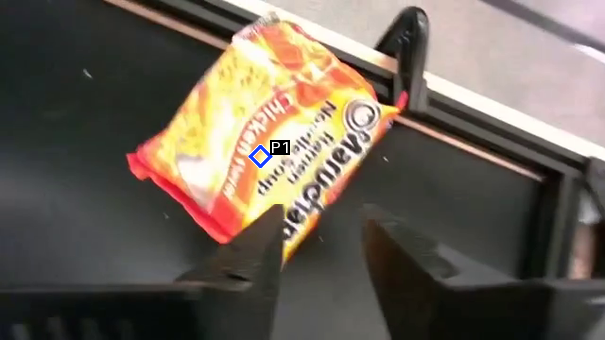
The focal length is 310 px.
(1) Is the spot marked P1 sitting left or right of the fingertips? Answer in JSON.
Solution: {"value": "left"}
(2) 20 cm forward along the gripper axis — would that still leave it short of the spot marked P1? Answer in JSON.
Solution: {"value": false}
